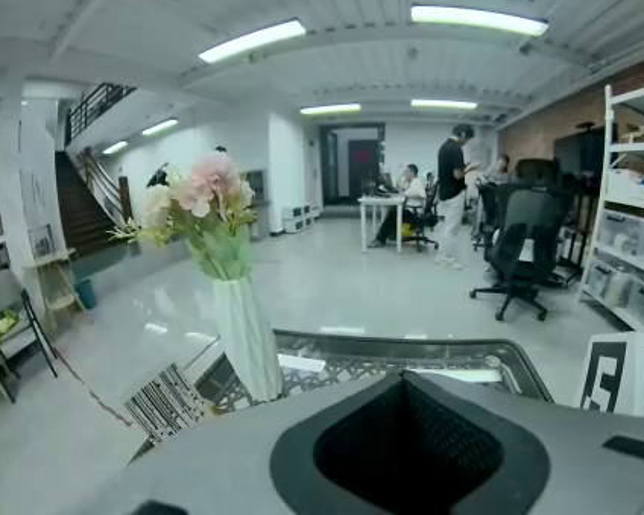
Behind the point at (257, 82), at a greater camera distance, sits the point at (359, 110), by 0.97 meters.
The point at (381, 72) has a depth from the camera of 3.15 meters.
Looking at the point at (334, 233) and the point at (353, 148), the one further back is the point at (353, 148).
The depth of the point at (362, 99) is 4.00 meters.
From the lens, the point at (565, 331) is about 1.00 meters away.
The actual distance between the point at (381, 72) and the point at (359, 110) is close to 1.43 meters.
